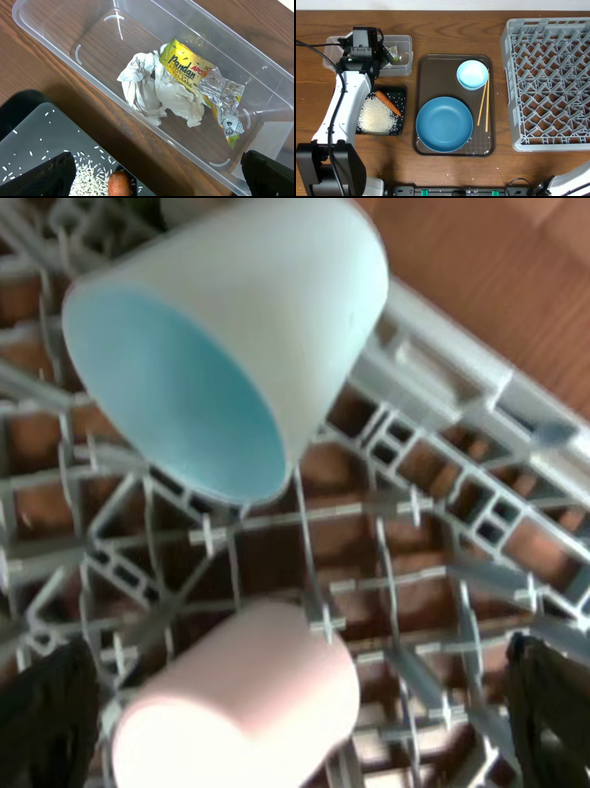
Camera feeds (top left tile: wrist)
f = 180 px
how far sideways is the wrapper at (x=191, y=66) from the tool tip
Right by 1.8 inches.
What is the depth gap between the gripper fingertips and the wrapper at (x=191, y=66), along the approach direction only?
About 6.5 inches.
